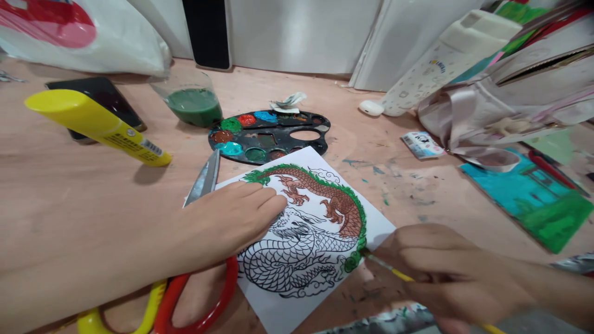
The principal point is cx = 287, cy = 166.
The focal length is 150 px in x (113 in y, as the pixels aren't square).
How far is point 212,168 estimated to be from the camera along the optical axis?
19.5 centimetres

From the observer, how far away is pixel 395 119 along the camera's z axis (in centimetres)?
35.0

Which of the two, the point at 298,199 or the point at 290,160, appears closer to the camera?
the point at 298,199

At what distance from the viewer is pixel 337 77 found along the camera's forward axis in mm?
400

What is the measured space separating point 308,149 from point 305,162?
31 millimetres

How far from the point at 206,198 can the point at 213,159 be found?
0.08m

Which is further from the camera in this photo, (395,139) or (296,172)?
(395,139)

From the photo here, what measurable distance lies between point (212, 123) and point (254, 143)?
0.08 meters

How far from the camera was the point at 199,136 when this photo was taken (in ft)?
0.75

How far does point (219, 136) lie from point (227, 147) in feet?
0.10

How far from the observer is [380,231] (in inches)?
7.76

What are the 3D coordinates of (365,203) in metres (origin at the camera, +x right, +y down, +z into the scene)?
(0.114, 0.072, 0.214)

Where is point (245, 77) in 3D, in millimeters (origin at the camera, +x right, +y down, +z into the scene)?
(-95, -268, 331)

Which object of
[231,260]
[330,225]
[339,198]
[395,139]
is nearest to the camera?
[231,260]

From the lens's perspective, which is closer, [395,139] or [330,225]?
[330,225]

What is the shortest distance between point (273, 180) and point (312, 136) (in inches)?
5.32

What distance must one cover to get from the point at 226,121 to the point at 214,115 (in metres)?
0.02

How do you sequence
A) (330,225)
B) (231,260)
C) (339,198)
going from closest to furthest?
(231,260)
(330,225)
(339,198)

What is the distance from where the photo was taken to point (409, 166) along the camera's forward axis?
27.5 cm

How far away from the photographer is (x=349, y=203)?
0.21 metres

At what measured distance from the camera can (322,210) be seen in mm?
198

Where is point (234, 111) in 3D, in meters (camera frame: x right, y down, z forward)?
(-0.098, -0.134, 0.271)

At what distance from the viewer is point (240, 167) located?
0.21 meters
